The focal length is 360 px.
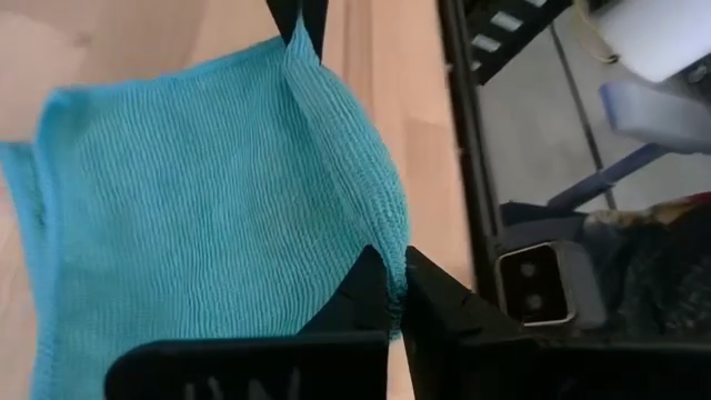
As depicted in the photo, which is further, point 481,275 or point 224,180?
point 481,275

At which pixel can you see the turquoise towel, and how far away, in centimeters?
(200, 211), 16.3 centimeters

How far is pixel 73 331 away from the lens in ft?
0.449

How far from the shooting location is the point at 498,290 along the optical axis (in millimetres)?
219

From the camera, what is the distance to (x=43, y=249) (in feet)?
0.476

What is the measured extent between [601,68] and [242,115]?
10.089 ft

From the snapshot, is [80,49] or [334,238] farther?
[80,49]

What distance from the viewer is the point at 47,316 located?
136 mm

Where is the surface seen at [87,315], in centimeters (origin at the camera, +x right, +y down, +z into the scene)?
(-10.7, 4.4, 14.1)

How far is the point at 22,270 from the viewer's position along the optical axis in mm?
141

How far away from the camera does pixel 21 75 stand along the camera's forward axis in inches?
6.64

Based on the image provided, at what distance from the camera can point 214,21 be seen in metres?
0.228

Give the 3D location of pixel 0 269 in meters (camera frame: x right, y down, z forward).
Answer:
(-0.139, 0.026, 0.139)

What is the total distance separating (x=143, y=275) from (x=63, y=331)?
0.107 feet

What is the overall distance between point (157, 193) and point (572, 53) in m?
2.899

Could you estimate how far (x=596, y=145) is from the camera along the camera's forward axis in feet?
6.661

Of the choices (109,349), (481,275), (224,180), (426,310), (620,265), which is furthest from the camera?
(620,265)
